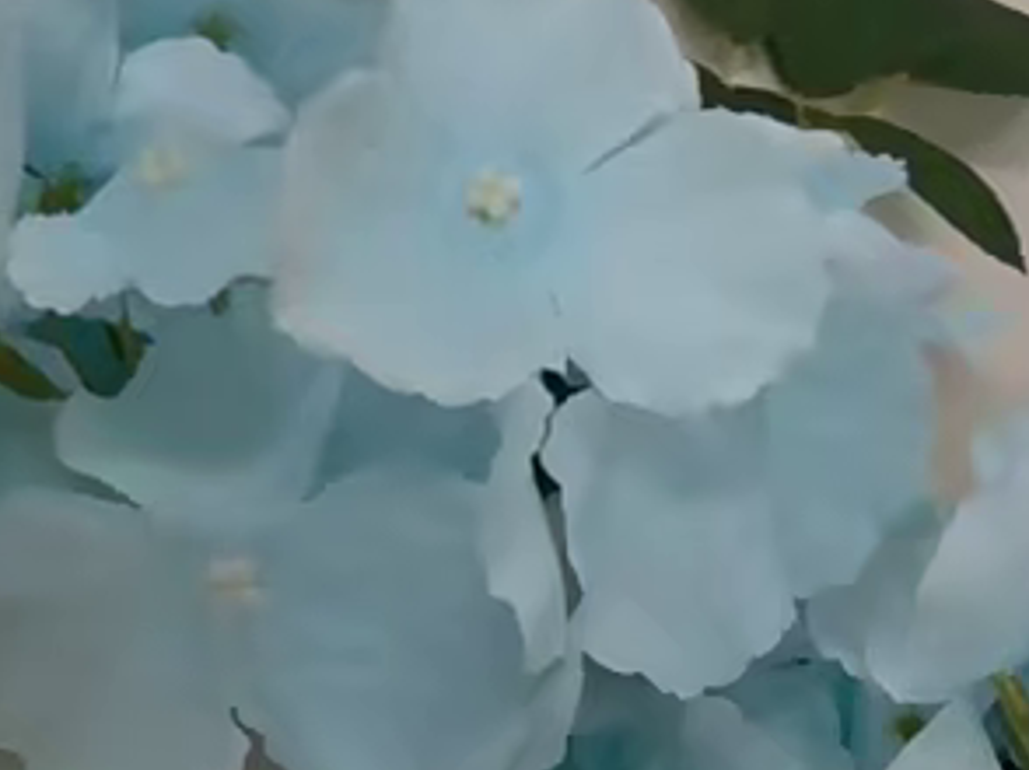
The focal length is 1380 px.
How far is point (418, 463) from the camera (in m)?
0.129
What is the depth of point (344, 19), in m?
0.163
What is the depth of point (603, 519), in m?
0.132
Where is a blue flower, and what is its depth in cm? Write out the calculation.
Position in the image: (519, 152)
Endpoints: (349, 77), (819, 312)
Size in the image = √((819 − 349)² + (312 − 77)²) = 525 px
Physical size ≈ 5.1 cm
Distance from the camera = focal length × physical size / size in the image = 1380 × 5.1 / 525 = 13.4 cm
